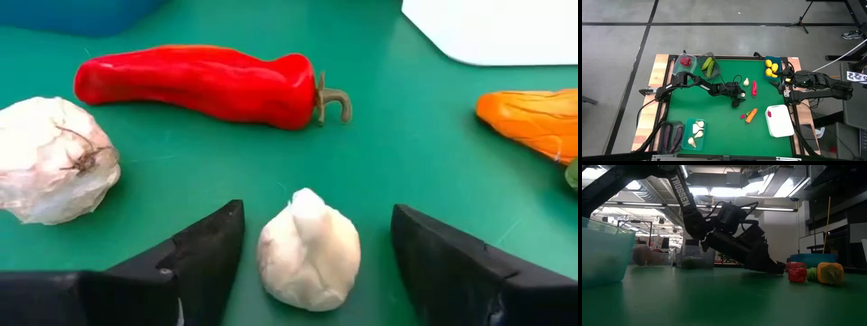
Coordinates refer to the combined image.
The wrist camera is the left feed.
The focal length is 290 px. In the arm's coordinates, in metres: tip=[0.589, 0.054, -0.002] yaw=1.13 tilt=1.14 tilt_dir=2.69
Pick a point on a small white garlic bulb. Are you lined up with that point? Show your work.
Small white garlic bulb: pixel (308, 251)
Going straight down, the gripper lands at: (317, 221)
Offset right in the image ≈ -0.006 m
Offset up in the image ≈ -0.026 m
Image right, in the arm's axes = (cos(yaw), sin(yaw)) = (cos(1.13), sin(1.13)) = (0.427, 0.904)
Image up, in the arm's axes = (-sin(yaw), cos(yaw)) = (-0.904, 0.427)
Move = offset right * image right + offset up * image up = -0.006 * (0.427, 0.904) + (-0.026) * (-0.904, 0.427) = (0.021, -0.017) m
New position = tip + move = (0.589, 0.054) + (0.021, -0.017) = (0.610, 0.037) m
Distance to move = sqrt(0.021^2 + (-0.017)^2) = 0.027 m
Lined up (within 0.02 m)? 0.027 >= 0.02, so no
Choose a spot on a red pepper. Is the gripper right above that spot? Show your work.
Red pepper: pixel (207, 84)
Going straight down, the gripper lands at: (317, 221)
Offset right in the image ≈ -0.049 m
Offset up in the image ≈ 0.054 m
Image right, in the arm's axes = (cos(yaw), sin(yaw)) = (cos(1.13), sin(1.13)) = (0.427, 0.904)
Image up, in the arm's axes = (-sin(yaw), cos(yaw)) = (-0.904, 0.427)
Move = offset right * image right + offset up * image up = -0.049 * (0.427, 0.904) + 0.054 * (-0.904, 0.427) = (-0.070, -0.021) m
New position = tip + move = (0.589, 0.054) + (-0.070, -0.021) = (0.519, 0.033) m
Distance to move = sqrt((-0.070)^2 + (-0.021)^2) = 0.073 m
Lined up (within 0.02 m)? 0.073 >= 0.02, so no
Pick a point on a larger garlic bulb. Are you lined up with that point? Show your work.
Larger garlic bulb: pixel (50, 160)
Going straight down, the gripper lands at: (317, 221)
Offset right in the image ≈ -0.085 m
Offset up in the image ≈ 0.000 m
Image right, in the arm's axes = (cos(yaw), sin(yaw)) = (cos(1.13), sin(1.13)) = (0.427, 0.904)
Image up, in the arm's axes = (-sin(yaw), cos(yaw)) = (-0.904, 0.427)
Move = offset right * image right + offset up * image up = -0.085 * (0.427, 0.904) + 0.000 * (-0.904, 0.427) = (-0.036, -0.077) m
New position = tip + move = (0.589, 0.054) + (-0.036, -0.077) = (0.553, -0.023) m
Distance to move = sqrt((-0.036)^2 + (-0.077)^2) = 0.085 m
Lined up (within 0.02 m)? 0.085 >= 0.02, so no
